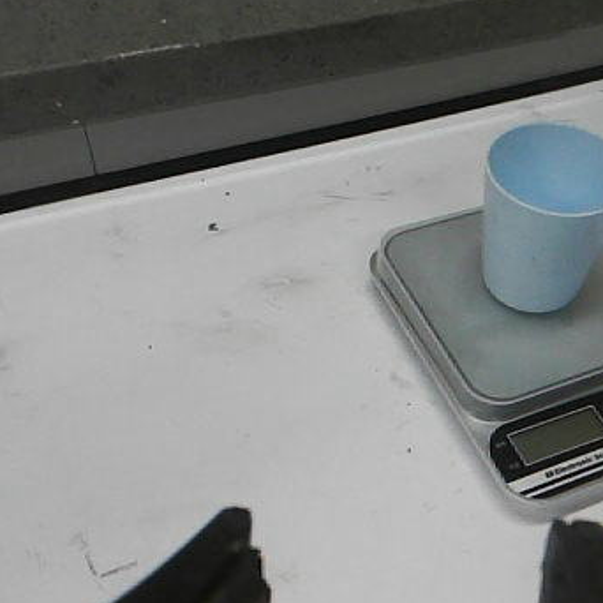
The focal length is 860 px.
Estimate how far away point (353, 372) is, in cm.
50.0
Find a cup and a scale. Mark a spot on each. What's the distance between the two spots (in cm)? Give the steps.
Cup: at (558, 184), depth ≈ 47.6 cm
Scale: at (582, 401), depth ≈ 47.0 cm
Difference in the image plane ≈ 12.0 cm
Depth difference = 47.6 − 47.0 = 0.6 cm
Total distance = √(difference in the image plane² + depth difference²) = √(12.0² + 0.6²) = 12.0 cm
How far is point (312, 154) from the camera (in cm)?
63.1
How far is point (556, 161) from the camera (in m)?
0.471
